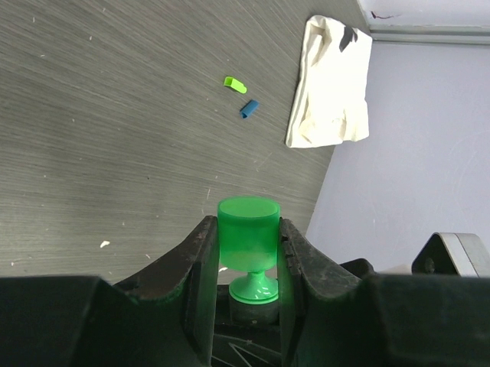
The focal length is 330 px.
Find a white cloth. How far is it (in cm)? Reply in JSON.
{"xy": [332, 84], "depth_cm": 60.3}
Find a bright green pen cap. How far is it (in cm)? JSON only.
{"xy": [249, 238], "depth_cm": 13.2}
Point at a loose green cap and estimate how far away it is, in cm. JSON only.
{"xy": [235, 84], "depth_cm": 42.0}
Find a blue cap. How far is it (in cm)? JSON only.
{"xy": [249, 110], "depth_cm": 46.2}
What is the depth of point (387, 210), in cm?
71.9
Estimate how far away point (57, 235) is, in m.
0.300
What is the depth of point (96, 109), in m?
0.297
